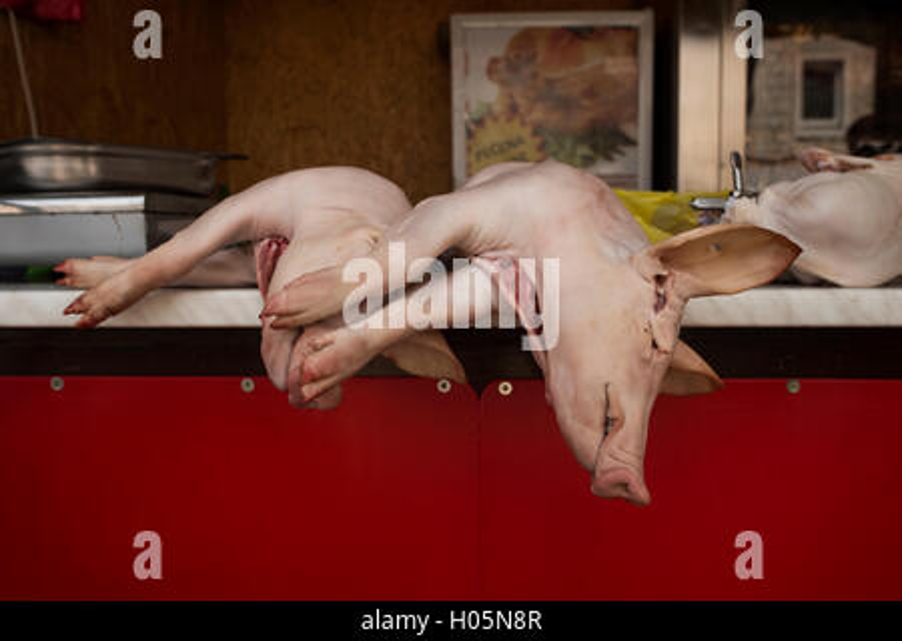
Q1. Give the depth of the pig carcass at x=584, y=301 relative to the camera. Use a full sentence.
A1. The camera sees the pig carcass at x=584, y=301 at a depth of 50.1 inches.

